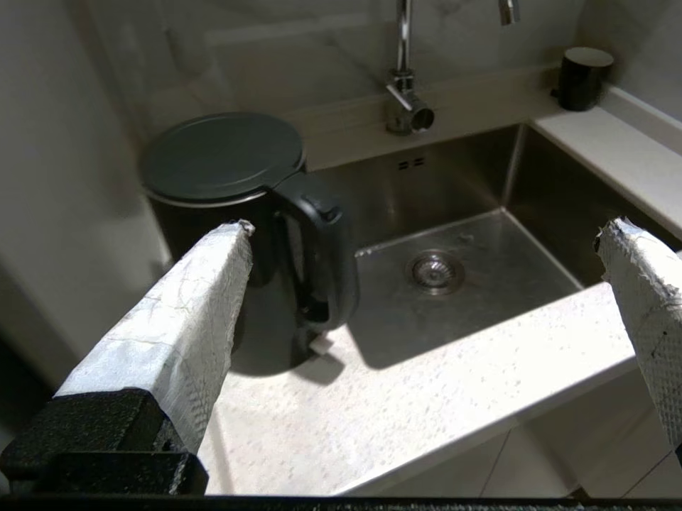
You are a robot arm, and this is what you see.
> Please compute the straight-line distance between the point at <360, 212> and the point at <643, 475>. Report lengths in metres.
0.765
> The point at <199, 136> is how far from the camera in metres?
0.394
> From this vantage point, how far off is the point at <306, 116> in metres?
0.825
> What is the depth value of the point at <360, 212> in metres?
0.877
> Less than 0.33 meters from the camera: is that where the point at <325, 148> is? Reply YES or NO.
NO
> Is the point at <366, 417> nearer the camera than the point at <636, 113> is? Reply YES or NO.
YES
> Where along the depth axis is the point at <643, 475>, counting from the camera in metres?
0.854
